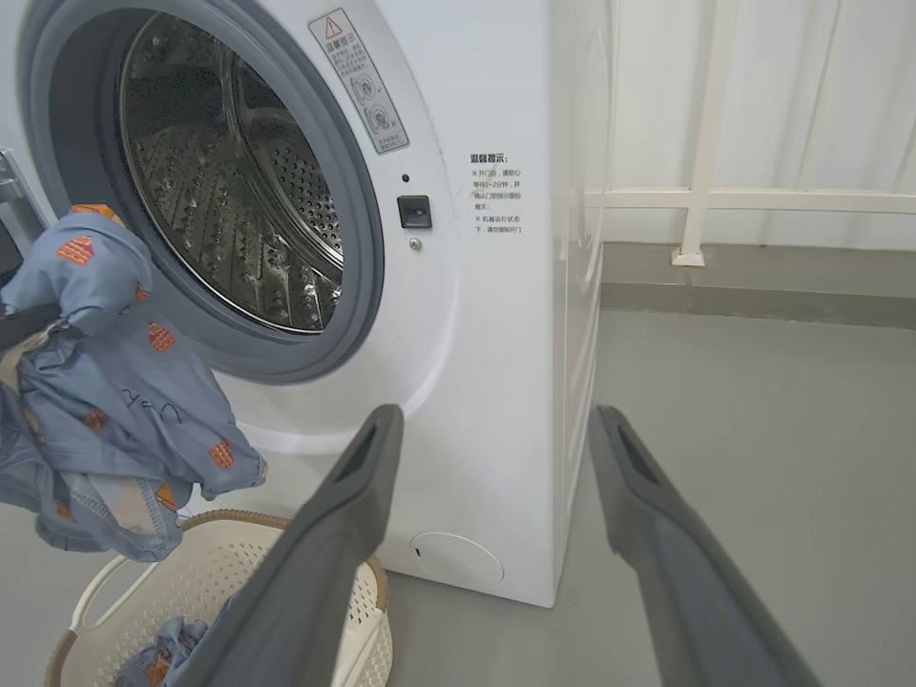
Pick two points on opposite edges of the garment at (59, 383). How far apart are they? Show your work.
Physical span ≈ 18.7 cm
Edge pixels: (6, 286), (156, 559)
Span in pixels = √((156 − 6)² + (559 − 286)²) = 311 px
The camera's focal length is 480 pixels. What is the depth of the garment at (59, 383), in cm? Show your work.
Distance = focal length × physical span / span in pixels = 480 × 18.7 / 311 = 28.9 cm
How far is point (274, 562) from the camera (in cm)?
6.5
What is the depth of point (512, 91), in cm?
24.3
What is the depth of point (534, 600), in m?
0.497
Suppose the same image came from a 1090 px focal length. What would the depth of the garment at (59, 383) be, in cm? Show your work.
Distance = focal length × physical span / span in pixels = 1090 × 18.7 / 311 = 65.5 cm
